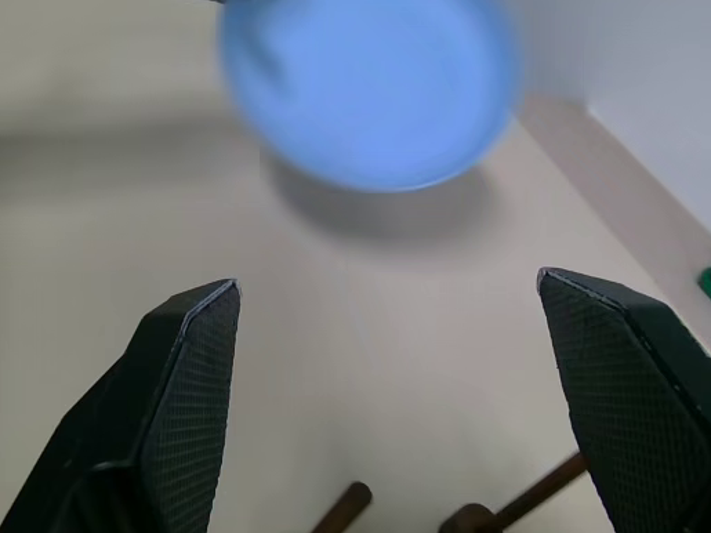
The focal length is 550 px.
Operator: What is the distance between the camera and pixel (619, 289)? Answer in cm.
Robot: 8.4 centimetres
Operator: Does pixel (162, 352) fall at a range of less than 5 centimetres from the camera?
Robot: no
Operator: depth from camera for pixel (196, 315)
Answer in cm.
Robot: 7.7 centimetres
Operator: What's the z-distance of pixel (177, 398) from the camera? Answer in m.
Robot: 0.067 metres
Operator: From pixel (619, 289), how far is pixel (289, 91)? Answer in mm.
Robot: 301 millimetres
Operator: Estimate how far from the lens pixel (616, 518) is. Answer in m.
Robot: 0.077 metres
